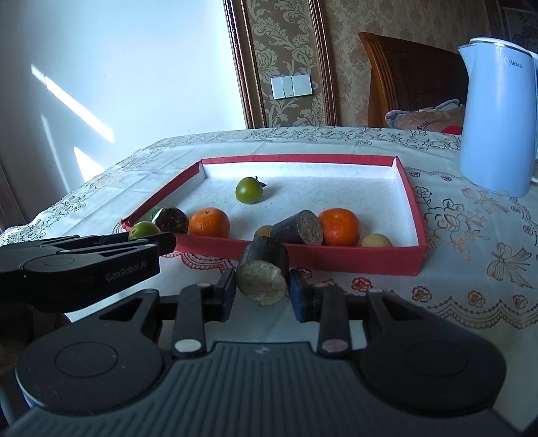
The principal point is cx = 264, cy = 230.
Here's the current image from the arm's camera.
pos of the dark sugarcane chunk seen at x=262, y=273 relative to cam, x right, y down, z forward, in centimetres

(0.1, 3.3, 13.1)

